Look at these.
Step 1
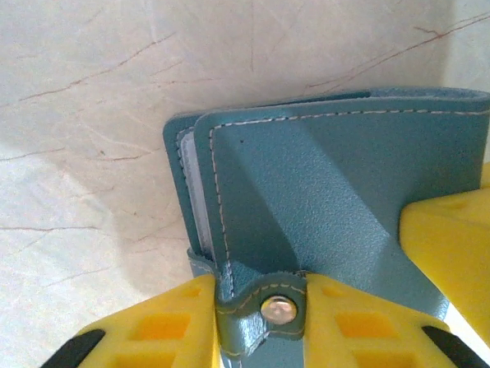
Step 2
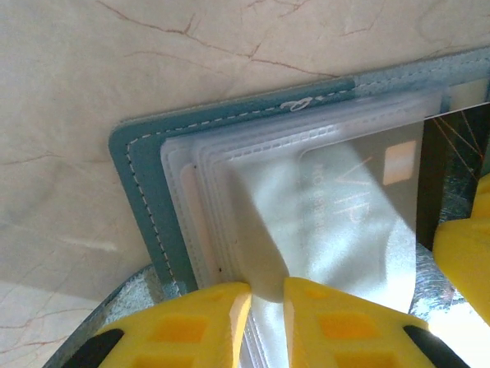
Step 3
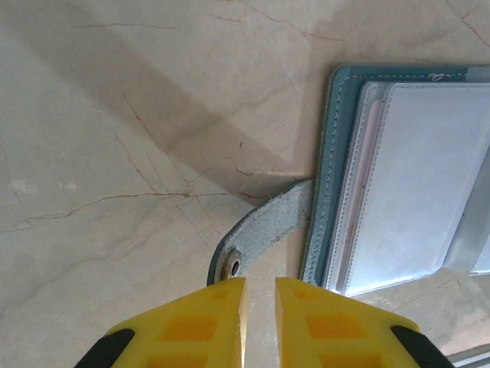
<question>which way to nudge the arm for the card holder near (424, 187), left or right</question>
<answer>Right</answer>
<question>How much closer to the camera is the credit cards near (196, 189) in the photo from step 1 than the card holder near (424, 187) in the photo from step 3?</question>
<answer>4.6 centimeters</answer>
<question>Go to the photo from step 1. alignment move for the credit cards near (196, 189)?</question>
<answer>Left: 1.7 centimeters; up: 3.2 centimeters</answer>
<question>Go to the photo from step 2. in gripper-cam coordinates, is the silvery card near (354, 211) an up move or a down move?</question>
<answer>Up</answer>
